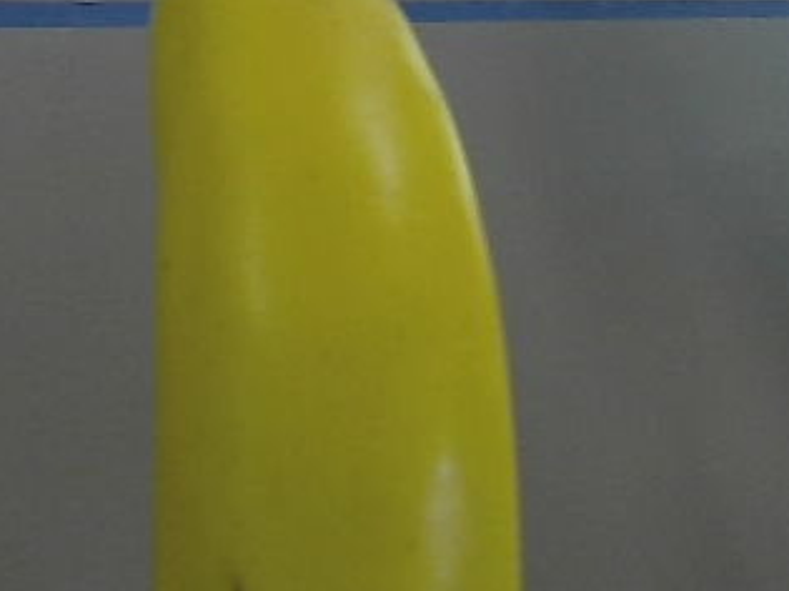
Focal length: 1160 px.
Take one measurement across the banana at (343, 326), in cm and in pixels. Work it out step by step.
Actual size ≈ 4.3 cm
Edges: (159, 326), (499, 326)
Size in the image = 499 - 159 = 340 px
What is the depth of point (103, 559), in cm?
36.0
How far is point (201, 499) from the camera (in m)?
0.137
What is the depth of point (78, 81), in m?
0.410
